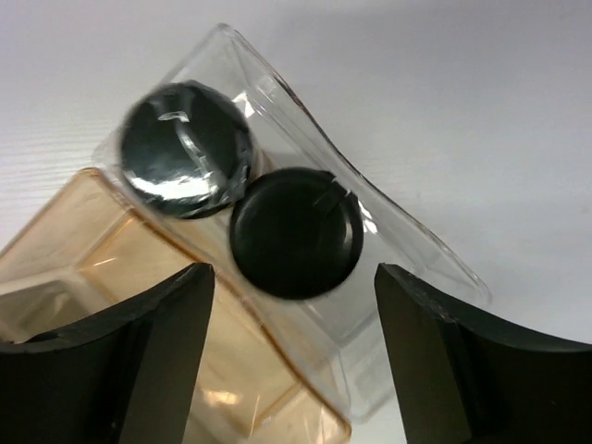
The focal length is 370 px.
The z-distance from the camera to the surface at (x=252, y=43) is 20.5cm.
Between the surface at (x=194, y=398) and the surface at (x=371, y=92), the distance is 20.5cm.
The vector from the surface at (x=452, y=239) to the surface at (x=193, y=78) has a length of 17.5cm.
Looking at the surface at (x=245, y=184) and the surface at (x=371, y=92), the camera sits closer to the surface at (x=245, y=184).
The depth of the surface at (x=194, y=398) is 21.3cm.
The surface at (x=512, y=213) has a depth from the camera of 20.8cm.
